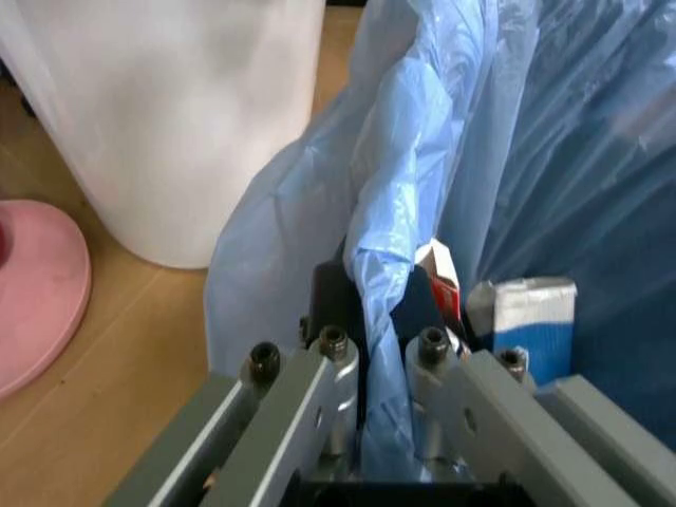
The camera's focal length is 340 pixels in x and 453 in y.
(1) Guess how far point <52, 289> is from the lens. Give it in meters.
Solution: 0.438 meters, roughly.
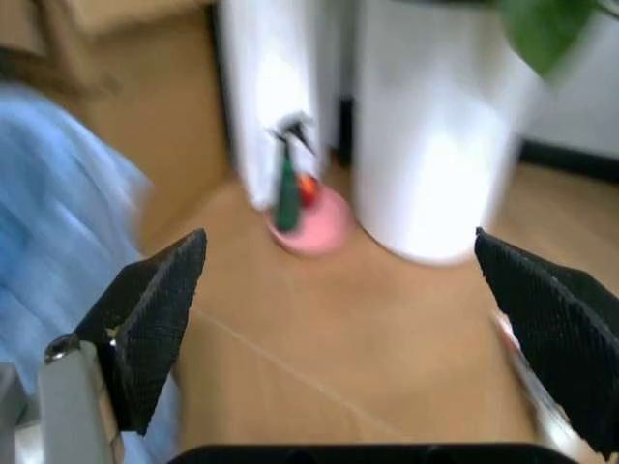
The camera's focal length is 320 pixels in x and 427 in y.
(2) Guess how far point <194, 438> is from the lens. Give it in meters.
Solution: 0.505 meters, roughly.
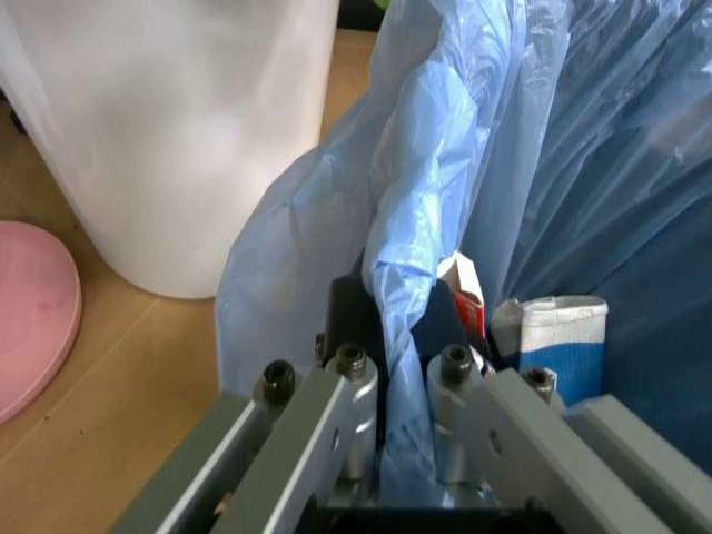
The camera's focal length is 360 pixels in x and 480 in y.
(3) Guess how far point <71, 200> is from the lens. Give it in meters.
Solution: 0.411 meters, roughly.
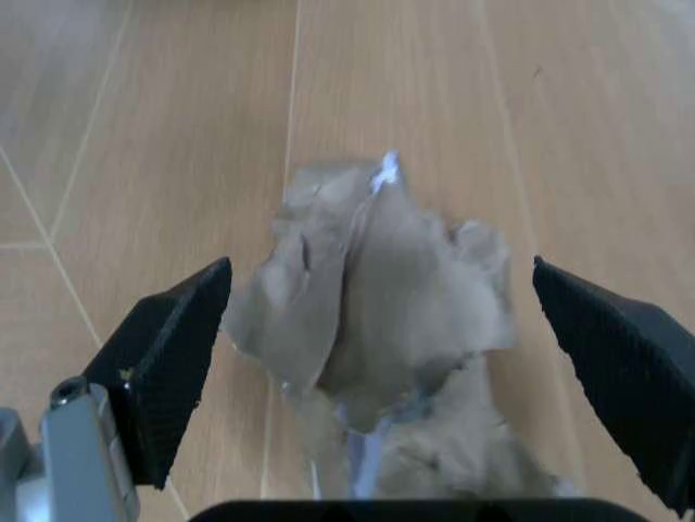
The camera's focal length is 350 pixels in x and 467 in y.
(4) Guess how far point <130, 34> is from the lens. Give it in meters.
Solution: 0.283 meters, roughly.
